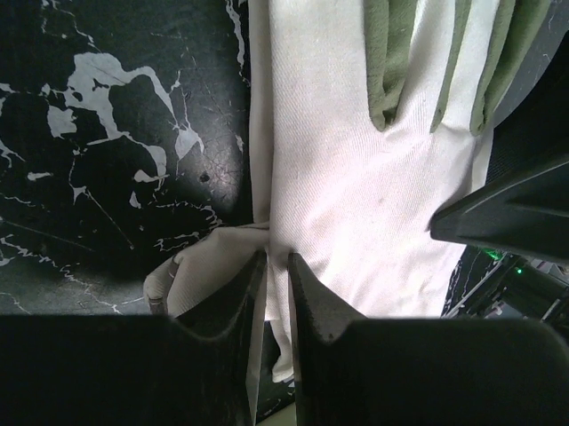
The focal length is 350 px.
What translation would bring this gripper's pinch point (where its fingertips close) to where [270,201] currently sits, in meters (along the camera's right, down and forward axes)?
(-0.002, -0.024, -0.014)

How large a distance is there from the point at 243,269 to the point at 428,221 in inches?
4.55

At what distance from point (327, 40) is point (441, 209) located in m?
0.115

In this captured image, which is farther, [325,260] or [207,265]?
[325,260]

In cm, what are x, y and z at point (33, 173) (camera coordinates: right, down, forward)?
(-6.2, -1.1, 8.8)

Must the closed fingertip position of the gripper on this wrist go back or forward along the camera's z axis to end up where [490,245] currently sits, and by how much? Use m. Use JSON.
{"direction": "forward", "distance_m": 0.022}

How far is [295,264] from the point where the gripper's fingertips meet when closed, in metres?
0.025

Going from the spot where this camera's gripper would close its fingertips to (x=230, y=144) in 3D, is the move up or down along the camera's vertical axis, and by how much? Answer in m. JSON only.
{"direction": "up", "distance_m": 0.043}

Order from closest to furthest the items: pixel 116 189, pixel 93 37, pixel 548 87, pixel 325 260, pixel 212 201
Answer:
pixel 93 37, pixel 116 189, pixel 212 201, pixel 325 260, pixel 548 87

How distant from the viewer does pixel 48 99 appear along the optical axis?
0.271 feet

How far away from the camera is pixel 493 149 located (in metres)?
0.193

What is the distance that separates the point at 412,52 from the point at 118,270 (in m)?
0.137

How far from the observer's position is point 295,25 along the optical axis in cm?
10.4

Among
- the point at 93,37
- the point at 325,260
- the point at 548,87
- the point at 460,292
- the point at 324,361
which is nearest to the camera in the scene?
the point at 324,361

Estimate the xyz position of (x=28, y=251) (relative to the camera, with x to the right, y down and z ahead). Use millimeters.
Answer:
(-70, 10, 97)

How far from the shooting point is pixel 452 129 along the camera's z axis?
0.162m

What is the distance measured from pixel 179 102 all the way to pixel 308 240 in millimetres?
76

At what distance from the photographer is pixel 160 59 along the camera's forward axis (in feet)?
0.304

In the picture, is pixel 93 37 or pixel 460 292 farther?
pixel 460 292

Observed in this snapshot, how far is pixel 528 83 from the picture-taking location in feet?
0.763

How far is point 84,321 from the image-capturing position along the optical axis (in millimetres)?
34

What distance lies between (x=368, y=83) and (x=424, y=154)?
0.050m

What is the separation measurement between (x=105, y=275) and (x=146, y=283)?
0.58 inches

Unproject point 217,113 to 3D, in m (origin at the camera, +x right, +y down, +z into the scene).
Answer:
(-0.019, -0.033, 0.110)

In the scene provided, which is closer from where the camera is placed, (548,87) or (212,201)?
(212,201)

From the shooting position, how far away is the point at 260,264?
0.128m

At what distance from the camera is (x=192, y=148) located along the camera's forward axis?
0.111 m
